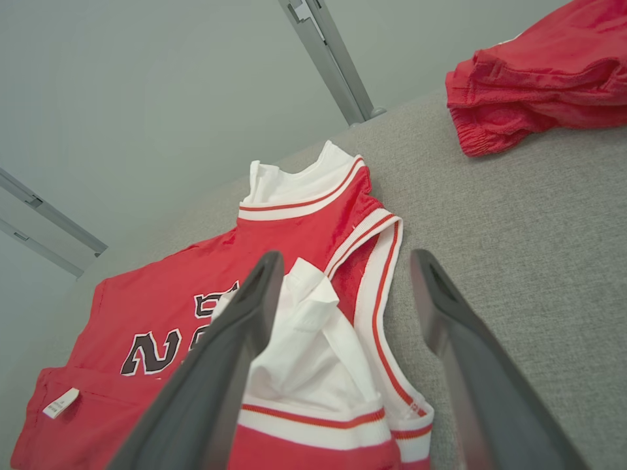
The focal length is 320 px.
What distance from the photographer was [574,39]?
199 millimetres

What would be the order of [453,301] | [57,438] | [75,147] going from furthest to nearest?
1. [75,147]
2. [57,438]
3. [453,301]

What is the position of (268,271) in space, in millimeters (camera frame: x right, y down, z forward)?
(-13, 11, 96)

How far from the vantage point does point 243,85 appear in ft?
2.287

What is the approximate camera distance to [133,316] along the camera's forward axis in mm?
368

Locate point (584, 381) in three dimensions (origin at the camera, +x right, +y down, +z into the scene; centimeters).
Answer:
(11.2, 6.1, 12.3)

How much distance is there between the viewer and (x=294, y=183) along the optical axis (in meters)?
0.328

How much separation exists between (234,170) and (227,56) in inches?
10.70

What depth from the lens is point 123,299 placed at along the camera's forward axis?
411mm

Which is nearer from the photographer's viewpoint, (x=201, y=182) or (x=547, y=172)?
(x=547, y=172)

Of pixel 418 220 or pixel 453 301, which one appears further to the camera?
pixel 418 220

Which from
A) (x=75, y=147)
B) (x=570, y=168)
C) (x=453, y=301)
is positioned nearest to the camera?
(x=453, y=301)

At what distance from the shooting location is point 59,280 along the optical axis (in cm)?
98.9

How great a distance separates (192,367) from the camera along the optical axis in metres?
0.068

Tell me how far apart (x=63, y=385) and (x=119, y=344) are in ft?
0.240

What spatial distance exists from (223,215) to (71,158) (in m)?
0.722

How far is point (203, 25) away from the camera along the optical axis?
2.051 ft

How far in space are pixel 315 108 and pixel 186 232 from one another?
1.358ft

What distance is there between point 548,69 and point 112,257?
2.232ft

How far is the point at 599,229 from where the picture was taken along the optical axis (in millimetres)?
152

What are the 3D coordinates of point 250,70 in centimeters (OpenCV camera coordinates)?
(-13.1, -34.5, 67.2)

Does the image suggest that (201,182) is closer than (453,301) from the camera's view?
No
